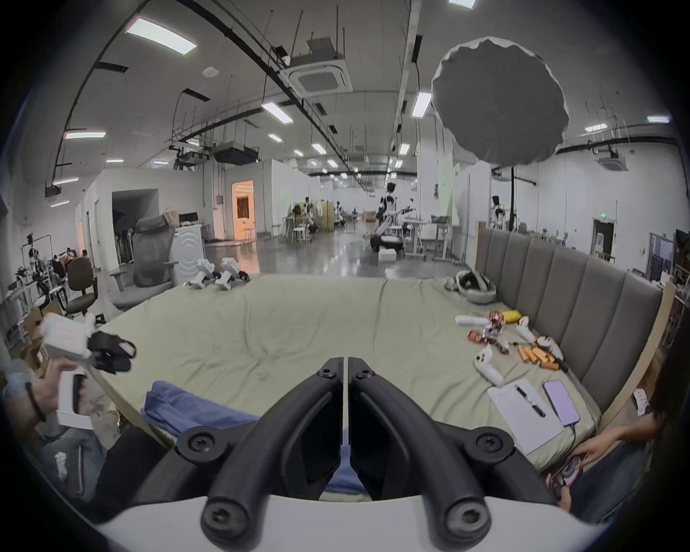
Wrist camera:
Prompt: How much distance separates the camera from the surface at (405, 304)? Roughly is fine.
Response: Approximately 0.9 m.

Prompt: Would you say the surface at (359, 206) or the surface at (283, 389) is farther from the camera?
Response: Looks like the surface at (359, 206).

Prompt: what is distance between the surface at (267, 166) and the surface at (359, 206)
Roughly is fine.
Response: Approximately 3.8 m.

Prompt: How far into the scene is the surface at (206, 238), counting from the camera? Roughly is fine.
Response: The depth is 6.6 m.

Prompt: Determine whether the surface at (320, 183) or the surface at (185, 244) is closer to the camera.
Response: The surface at (185, 244), by the look of it.

Prompt: What distance is the surface at (267, 166) from the camera at? Roughly is fine.
Response: The depth is 6.5 m.

Prompt: How much distance lies between the surface at (206, 238) and the surface at (405, 304), point to point? Roughly is fine.
Response: That's roughly 8.2 m.

Prompt: Find the real distance, not the image one, between the surface at (320, 183) and the surface at (283, 389). Roughly is fine.
Response: It comes to 7.7 m.

